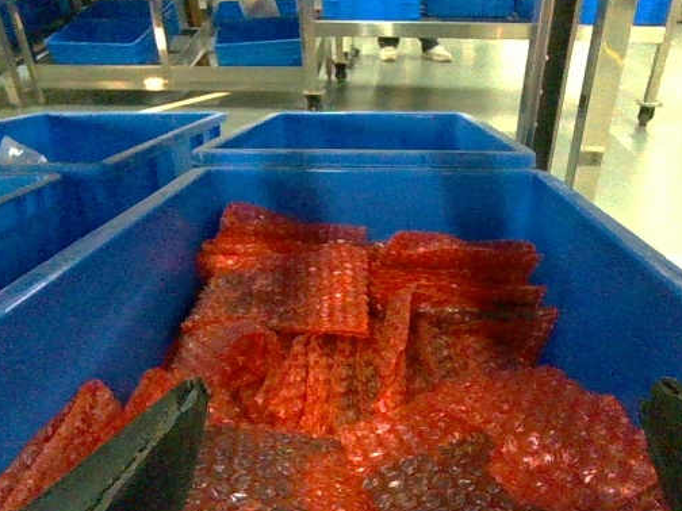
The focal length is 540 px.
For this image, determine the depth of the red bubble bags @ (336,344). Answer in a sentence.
From where the picture was taken, the red bubble bags @ (336,344) are about 38.4 centimeters away.
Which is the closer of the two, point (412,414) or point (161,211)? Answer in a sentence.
Measured from the camera, the closer of point (412,414) and point (161,211) is point (412,414).
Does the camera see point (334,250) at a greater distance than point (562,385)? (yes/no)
yes
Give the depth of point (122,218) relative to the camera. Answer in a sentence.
From where the picture was taken, point (122,218) is about 38.6 centimeters away.
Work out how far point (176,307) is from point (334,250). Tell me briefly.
Straight-line distance, point (176,307) to point (334,250): 13.8 centimeters.
